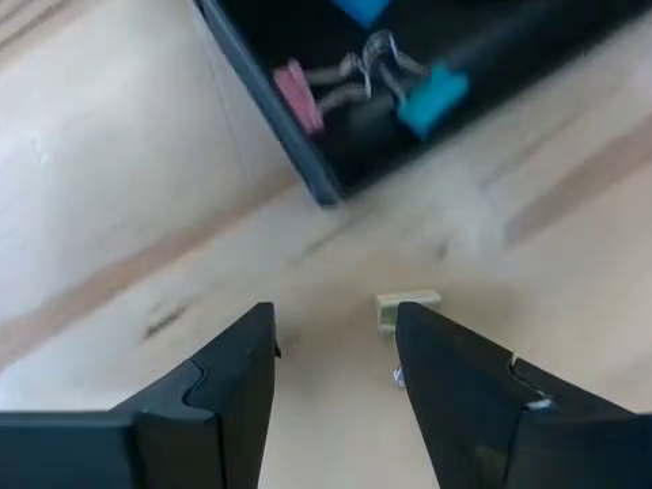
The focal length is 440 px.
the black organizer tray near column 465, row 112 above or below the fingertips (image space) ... above
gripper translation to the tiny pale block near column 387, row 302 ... right by 0.011 m, then up by 0.004 m, then forward by 0.005 m
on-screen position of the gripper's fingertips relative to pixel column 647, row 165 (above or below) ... below
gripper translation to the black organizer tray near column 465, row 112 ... right by 0.029 m, then up by 0.050 m, then forward by 0.016 m
